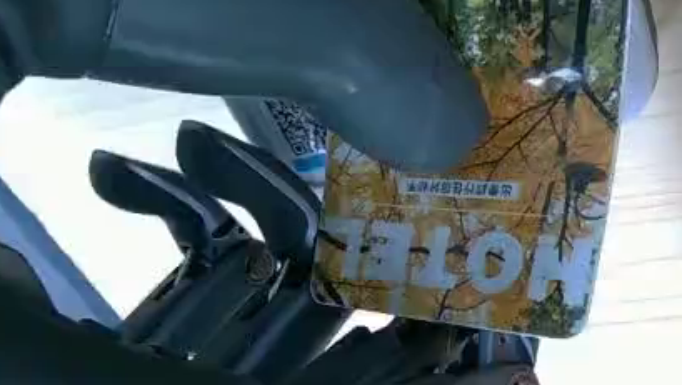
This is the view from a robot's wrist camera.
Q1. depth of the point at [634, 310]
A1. It's roughly 19.7cm from the lens.

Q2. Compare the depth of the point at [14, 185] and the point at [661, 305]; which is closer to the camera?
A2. The point at [661, 305], I think.

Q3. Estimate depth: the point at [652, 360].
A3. Approximately 20.6cm.

